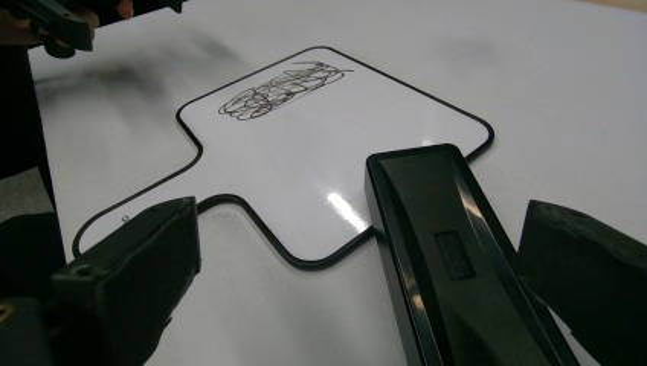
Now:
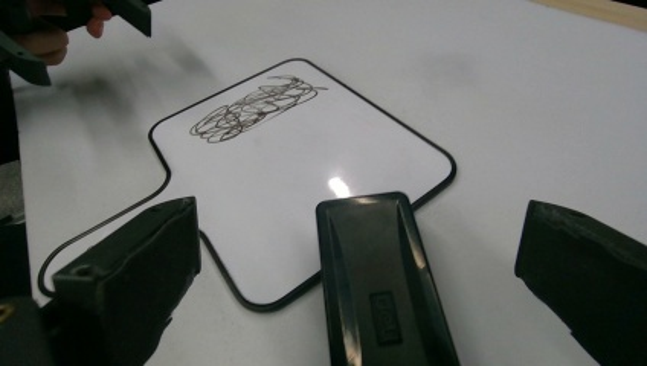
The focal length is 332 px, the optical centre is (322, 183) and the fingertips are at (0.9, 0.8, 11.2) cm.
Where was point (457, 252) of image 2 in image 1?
[506, 208]
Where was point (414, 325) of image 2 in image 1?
[486, 261]
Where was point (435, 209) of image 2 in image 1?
[478, 170]
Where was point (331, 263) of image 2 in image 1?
[390, 207]
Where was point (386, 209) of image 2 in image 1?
[440, 158]
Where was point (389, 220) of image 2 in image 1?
[445, 167]
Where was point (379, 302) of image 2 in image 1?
[445, 241]
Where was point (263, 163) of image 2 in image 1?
[296, 136]
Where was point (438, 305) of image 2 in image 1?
[508, 244]
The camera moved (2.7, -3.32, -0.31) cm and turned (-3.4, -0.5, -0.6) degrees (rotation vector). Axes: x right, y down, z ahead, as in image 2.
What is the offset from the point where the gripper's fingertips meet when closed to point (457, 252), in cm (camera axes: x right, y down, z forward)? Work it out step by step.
Match in image 1: (506, 208)
Lens distortion: small
With the camera's turn undone = (506, 208) rotated by (3.4, 0.5, 0.6) degrees = (509, 190)
Parallax in y = 190 − 252 = -62 px
Pixels from centre = 190 − 183 = 7 px
Depth = (focal length × move down − pixels from centre × move ahead) ÷ parallax = (332 × (-3.32) − 7 × (-0.31)) ÷ (-62) = (-1102.24 − (-2.17)) ÷ (-62) = -1100.07 ÷ (-62) = 17.7 cm
Right of the camera = (x − centre x) × depth ÷ focal length = (457 − 322) × 17.7 ÷ 332 = 7.2 cm
Down from the camera = (y − centre y) × depth ÷ focal length = (252 − 183) × 17.7 ÷ 332 = 3.7 cm
Offset = (right, down, depth) − fingertips = (7.2, 3.7, 17.7) − (0.9, 0.8, 11.2) = (6.3, 2.9, 6.5) cm
If I closed now, would that point be between the fingertips? no
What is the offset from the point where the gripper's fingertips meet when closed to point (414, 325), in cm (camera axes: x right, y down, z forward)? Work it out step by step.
Match in image 1: (486, 261)
Lens distortion: small
With the camera's turn undone = (486, 261) rotated by (3.4, 0.5, 0.6) degrees = (487, 242)
Parallax in y = 242 − 325 = -83 px
Pixels from centre = 242 − 183 = 59 px
Depth = (focal length × move down − pixels from centre × move ahead) ÷ parallax = (332 × (-3.32) − 59 × (-0.31)) ÷ (-83) = (-1102.24 − (-18.29)) ÷ (-83) = -1083.95 ÷ (-83) = 13.1 cm
Right of the camera = (x − centre x) × depth ÷ focal length = (414 − 322) × 13.1 ÷ 332 = 3.6 cm
Down from the camera = (y − centre y) × depth ÷ focal length = (325 − 183) × 13.1 ÷ 332 = 5.6 cm
Offset = (right, down, depth) − fingertips = (3.6, 5.6, 13.1) − (0.9, 0.8, 11.2) = (2.7, 4.8, 1.9) cm
If I closed now, would that point be between the fingertips? no
